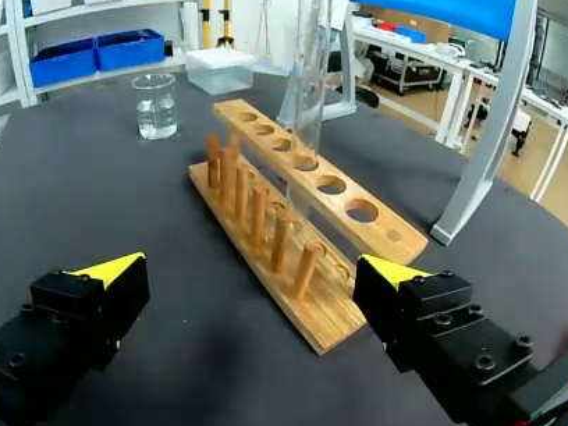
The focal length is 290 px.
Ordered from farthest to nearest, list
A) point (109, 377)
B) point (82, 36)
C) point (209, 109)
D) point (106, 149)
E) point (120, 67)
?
1. point (82, 36)
2. point (120, 67)
3. point (209, 109)
4. point (106, 149)
5. point (109, 377)

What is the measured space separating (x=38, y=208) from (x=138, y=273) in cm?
26.9

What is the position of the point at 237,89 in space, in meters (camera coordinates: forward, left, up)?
(0.551, 0.093, 0.248)

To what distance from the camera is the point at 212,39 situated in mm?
2049

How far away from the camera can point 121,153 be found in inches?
13.81

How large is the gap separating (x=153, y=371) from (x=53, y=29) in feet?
7.66

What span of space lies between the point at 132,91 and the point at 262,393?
60.1 cm

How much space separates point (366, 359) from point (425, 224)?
17.1cm

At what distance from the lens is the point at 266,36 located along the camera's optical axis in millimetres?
2346

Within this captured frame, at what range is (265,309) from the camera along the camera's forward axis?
0.22 metres

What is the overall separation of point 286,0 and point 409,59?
1.55m

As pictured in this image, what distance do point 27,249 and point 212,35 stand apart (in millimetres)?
2375

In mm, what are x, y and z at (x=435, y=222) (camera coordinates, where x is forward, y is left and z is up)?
(305, -172, -17)

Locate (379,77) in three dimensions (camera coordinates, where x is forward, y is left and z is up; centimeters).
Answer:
(306.7, -116.4, 153.7)

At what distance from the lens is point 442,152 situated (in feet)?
1.40

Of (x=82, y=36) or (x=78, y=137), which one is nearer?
(x=78, y=137)

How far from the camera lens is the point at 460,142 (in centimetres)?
211.7

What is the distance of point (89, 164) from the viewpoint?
1.064 ft

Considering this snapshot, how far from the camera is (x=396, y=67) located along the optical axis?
2802 mm

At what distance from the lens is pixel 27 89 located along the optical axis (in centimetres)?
108.8

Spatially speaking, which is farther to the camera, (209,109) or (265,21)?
(265,21)

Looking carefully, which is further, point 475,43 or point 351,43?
point 475,43

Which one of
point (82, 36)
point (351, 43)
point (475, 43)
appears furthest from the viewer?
point (475, 43)
